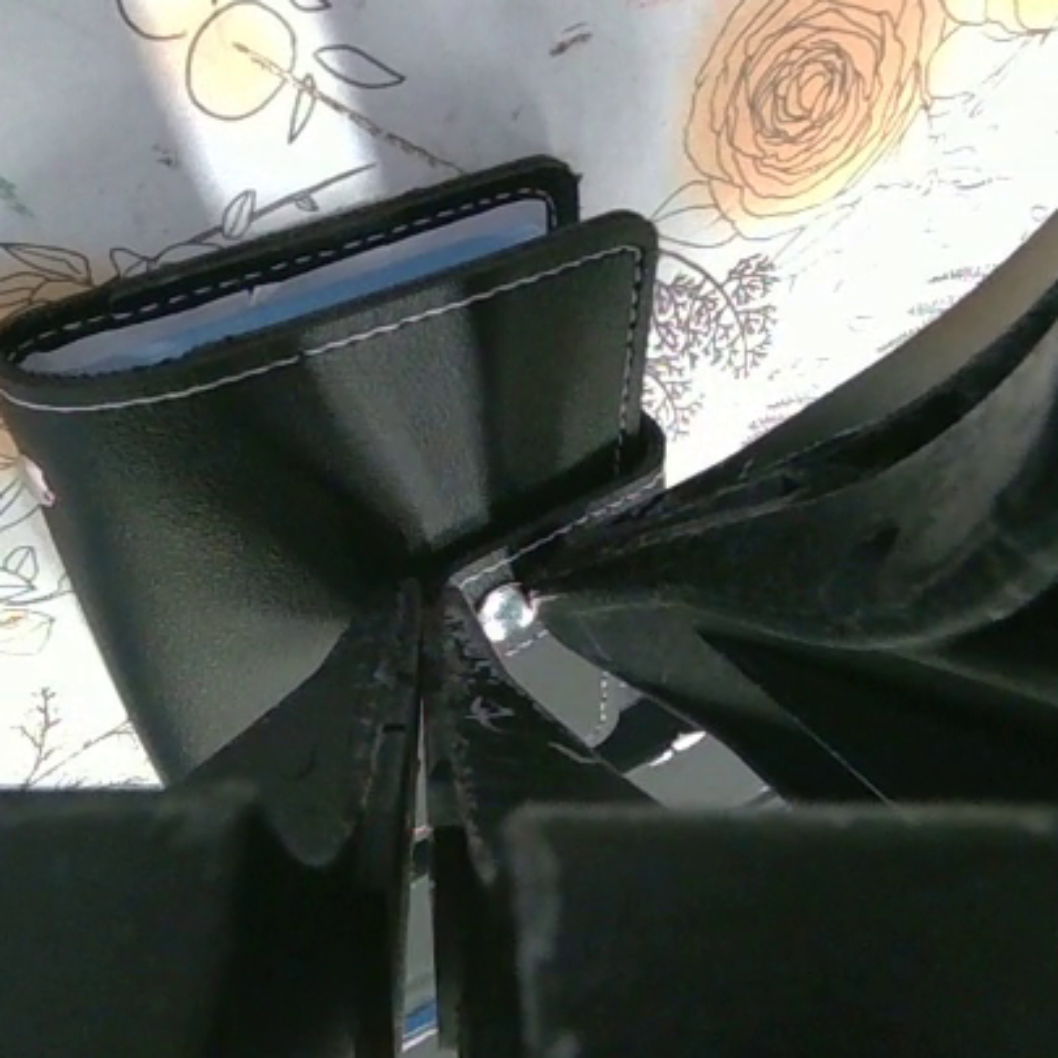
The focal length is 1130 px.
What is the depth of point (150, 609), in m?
0.137
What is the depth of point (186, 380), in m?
0.118
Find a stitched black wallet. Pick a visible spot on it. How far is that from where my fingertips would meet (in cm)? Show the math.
Where the fingertips would meet: at (417, 606), depth ≈ 14.9 cm
Stitched black wallet: at (325, 406), depth ≈ 12.7 cm
Forward = object depth - fingertip depth = 12.7 - 14.9 = -2.2 cm
Right of the fingertips ≈ -1.0 cm
Down from the fingertips ≈ -2.5 cm
Total distance = √(forward² + right² + down²) = √((-2.2)² + (-1.0)² + (-2.5)²) = 3.5 cm
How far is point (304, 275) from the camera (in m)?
0.129
